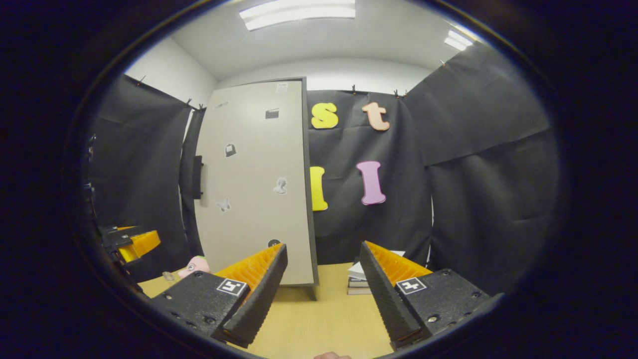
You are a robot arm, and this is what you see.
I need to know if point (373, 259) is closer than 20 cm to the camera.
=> yep
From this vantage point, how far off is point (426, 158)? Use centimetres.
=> roughly 83.7 cm
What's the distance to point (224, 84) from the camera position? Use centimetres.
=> roughly 119.8 cm
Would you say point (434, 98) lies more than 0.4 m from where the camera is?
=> yep
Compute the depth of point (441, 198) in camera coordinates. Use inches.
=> roughly 28.8 in
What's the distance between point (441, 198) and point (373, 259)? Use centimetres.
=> roughly 91.4 cm
